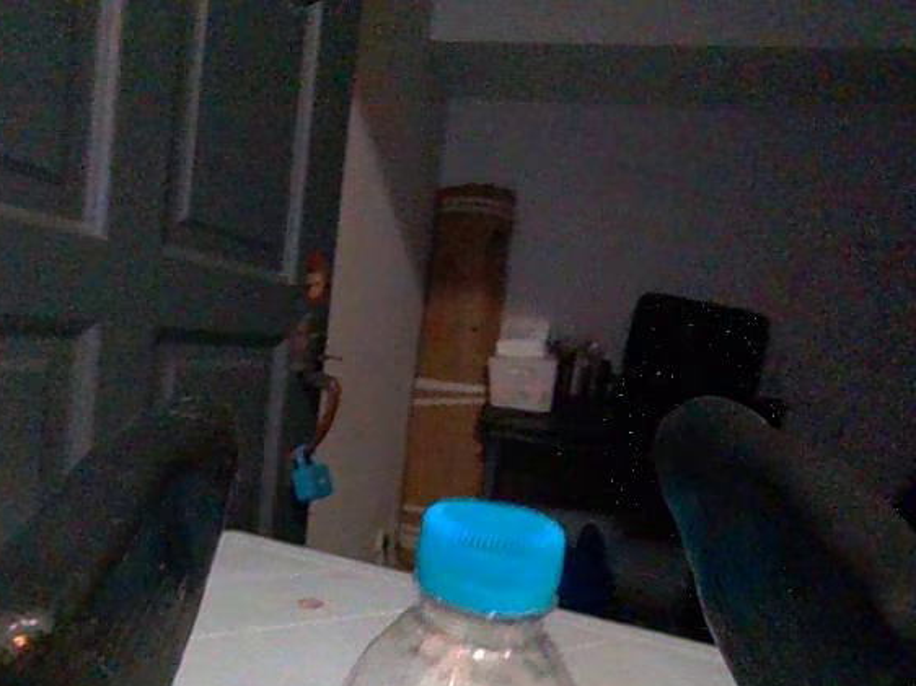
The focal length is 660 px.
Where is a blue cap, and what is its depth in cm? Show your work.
Pixel: (489, 558)
Endpoints: (416, 546), (562, 571)
Apparent size = sqrt((562 - 416)^2 + (571 - 546)^2) = 148 px
True size ≈ 2.8 cm
Depth = focal length * true size / apparent size = 660 * 2.8 / 148 = 12.5 cm
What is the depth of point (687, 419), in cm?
9.7
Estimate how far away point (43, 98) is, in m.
0.494
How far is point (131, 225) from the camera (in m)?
0.582
